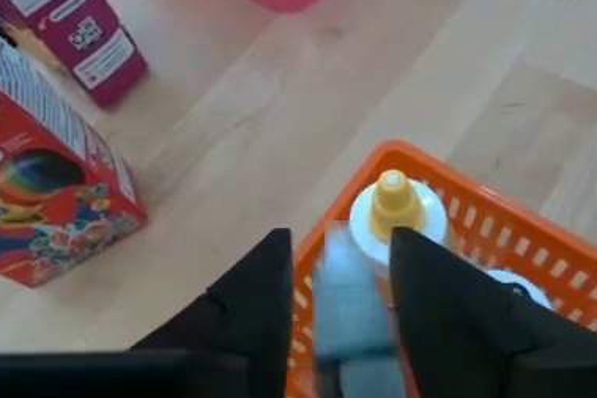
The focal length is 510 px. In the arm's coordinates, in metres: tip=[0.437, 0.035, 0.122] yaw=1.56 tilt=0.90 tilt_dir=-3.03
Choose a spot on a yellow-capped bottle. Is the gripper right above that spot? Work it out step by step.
Yellow-capped bottle: at (391, 211)
Where the gripper would land: (362, 354)
Offset right in the image ≈ 0.013 m
Offset up in the image ≈ 0.013 m
Image right, in the arm's axes = (cos(yaw), sin(yaw)) = (cos(1.56), sin(1.56)) = (0.011, 1.000)
Image up, in the arm's axes = (-sin(yaw), cos(yaw)) = (-1.000, 0.011)
Move = offset right × image right + offset up × image up = 0.013 × (0.011, 1.000) + 0.013 × (-1.000, 0.011) = (-0.013, 0.013) m
New position = tip + move = (0.437, 0.035) + (-0.013, 0.013) = (0.424, 0.048) m
Distance to move = √((-0.013)² + 0.013²) = 0.018 m
Lined up (within 0.02 m)? 0.018 < 0.02, so yes
